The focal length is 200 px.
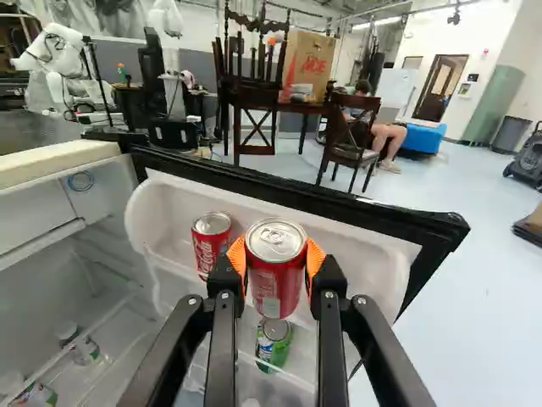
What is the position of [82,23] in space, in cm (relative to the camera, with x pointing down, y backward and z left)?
(-242.0, -242.2, 252.4)

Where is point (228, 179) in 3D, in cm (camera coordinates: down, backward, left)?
(-4.6, -28.1, 7.2)

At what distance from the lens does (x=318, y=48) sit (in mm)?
2084

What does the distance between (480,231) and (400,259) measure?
2249 millimetres

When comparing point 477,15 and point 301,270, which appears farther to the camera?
point 477,15

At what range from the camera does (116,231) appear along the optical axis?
0.45 m

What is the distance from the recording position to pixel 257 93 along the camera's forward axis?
6.236 feet

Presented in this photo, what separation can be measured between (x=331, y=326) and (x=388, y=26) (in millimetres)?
8554

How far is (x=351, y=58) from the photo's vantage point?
6391 millimetres

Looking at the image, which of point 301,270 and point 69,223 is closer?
point 301,270

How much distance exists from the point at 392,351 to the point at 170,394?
10.5 centimetres

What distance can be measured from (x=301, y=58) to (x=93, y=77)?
2.31 m

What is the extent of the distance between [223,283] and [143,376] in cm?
5.9

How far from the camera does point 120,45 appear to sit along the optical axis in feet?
8.16

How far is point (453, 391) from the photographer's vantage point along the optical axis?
2.439ft

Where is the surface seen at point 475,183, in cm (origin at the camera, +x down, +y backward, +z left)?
(-42.0, -288.6, -283.0)

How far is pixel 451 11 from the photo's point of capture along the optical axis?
179.83 inches

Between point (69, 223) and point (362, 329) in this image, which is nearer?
point (362, 329)

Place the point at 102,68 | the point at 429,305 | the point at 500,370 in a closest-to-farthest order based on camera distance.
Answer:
the point at 500,370 → the point at 429,305 → the point at 102,68

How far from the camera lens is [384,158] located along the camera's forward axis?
312.5cm

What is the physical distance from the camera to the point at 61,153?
25.2 centimetres

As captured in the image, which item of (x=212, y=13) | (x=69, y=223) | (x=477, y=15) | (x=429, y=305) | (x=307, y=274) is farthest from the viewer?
(x=212, y=13)
